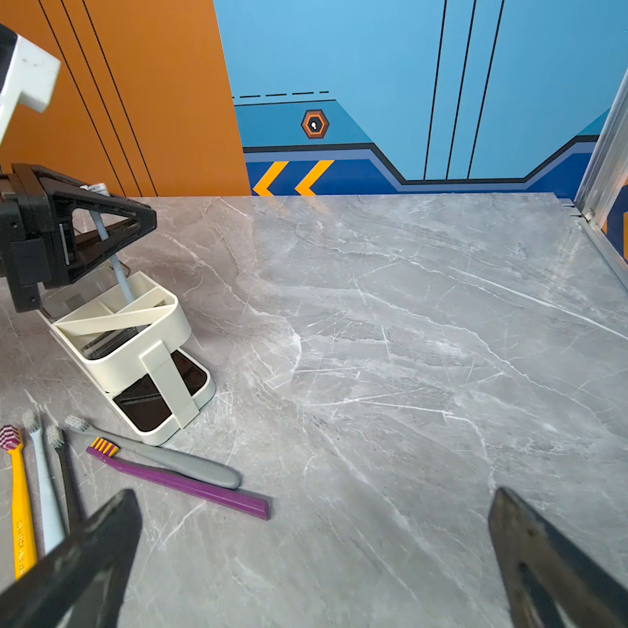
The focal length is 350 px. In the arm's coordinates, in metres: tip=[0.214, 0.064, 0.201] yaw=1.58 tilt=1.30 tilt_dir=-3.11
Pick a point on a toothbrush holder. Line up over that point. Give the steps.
Toothbrush holder: pixel (149, 354)
Spot straight below the gripper: below the picture
Gap right in the picture ≈ -0.141 m
Gap up in the picture ≈ 0.143 m
Picture right, in the arm's axes = (cos(yaw), sin(yaw)) = (cos(1.58), sin(1.58)) = (-0.009, 1.000)
Picture up, in the arm's axes = (-sin(yaw), cos(yaw)) = (-1.000, -0.009)
Move = gap right × picture right + gap up × picture up = -0.141 × (-0.009, 1.000) + 0.143 × (-1.000, -0.009) = (-0.142, -0.142) m
Target = tip + move = (0.214, 0.064) + (-0.142, -0.142) = (0.072, -0.078) m
Distance to move = √((-0.142)² + (-0.142)²) = 0.201 m
Lined up already (within 0.02 m)? 0.201 ≥ 0.02, so no
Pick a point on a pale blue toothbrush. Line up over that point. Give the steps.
Pale blue toothbrush: pixel (124, 283)
Spot straight below the gripper: below the picture
Gap right in the picture ≈ -0.175 m
Gap up in the picture ≈ 0.203 m
Picture right, in the arm's axes = (cos(yaw), sin(yaw)) = (cos(1.58), sin(1.58)) = (-0.009, 1.000)
Picture up, in the arm's axes = (-sin(yaw), cos(yaw)) = (-1.000, -0.009)
Move = gap right × picture right + gap up × picture up = -0.175 × (-0.009, 1.000) + 0.203 × (-1.000, -0.009) = (-0.201, -0.177) m
Target = tip + move = (0.214, 0.064) + (-0.201, -0.177) = (0.013, -0.113) m
Distance to move = √((-0.201)² + (-0.177)²) = 0.268 m
Lined up already (within 0.02 m)? 0.268 ≥ 0.02, so no
